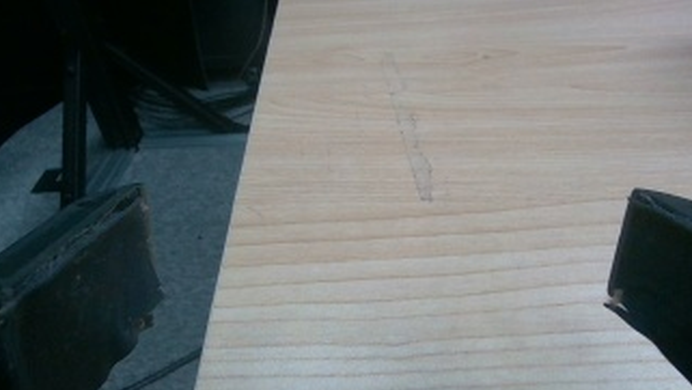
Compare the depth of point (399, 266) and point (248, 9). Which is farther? point (248, 9)
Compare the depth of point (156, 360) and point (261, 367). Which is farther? point (156, 360)
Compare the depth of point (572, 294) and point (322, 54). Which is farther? point (322, 54)
